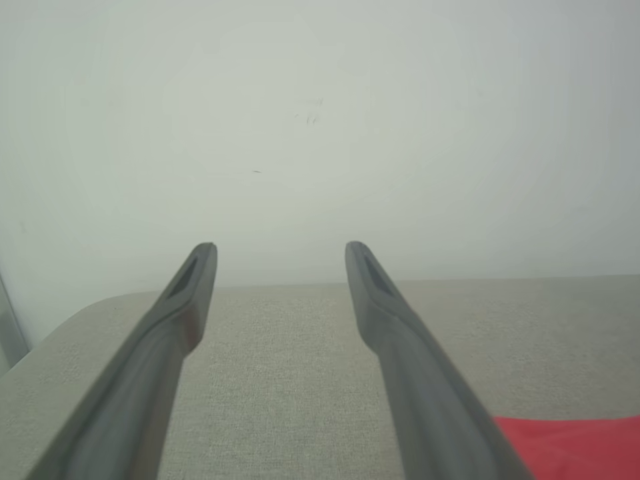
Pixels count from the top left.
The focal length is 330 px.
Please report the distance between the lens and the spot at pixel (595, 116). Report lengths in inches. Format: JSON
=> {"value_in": 24.2}
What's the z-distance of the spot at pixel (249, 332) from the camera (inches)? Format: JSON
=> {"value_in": 15.8}
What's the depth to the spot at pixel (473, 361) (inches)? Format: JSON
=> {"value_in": 13.7}
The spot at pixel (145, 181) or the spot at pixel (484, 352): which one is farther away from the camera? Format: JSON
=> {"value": "spot at pixel (145, 181)"}
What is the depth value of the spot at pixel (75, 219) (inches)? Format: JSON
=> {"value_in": 24.7}
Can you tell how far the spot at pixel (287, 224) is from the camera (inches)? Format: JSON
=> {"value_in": 25.6}
